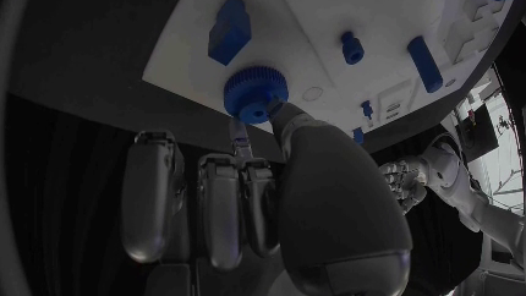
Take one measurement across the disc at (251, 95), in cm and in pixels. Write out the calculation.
Real span: about 5.1 cm
Edges: (232, 114), (277, 71)
Span in the image = sqrt((277 - 232)^2 + (114 - 71)^2) = 62 px
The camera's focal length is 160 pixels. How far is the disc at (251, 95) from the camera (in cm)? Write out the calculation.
Distance from the camera = focal length * real span / span in the image = 160 * 5.1 / 62 = 13.2 cm
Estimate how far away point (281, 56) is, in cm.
12.0
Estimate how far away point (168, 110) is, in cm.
14.8
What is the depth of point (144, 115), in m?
0.14
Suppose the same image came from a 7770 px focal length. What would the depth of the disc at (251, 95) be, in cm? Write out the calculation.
Distance from the camera = focal length * real span / span in the image = 7770 * 5.1 / 62 = 639.1 cm
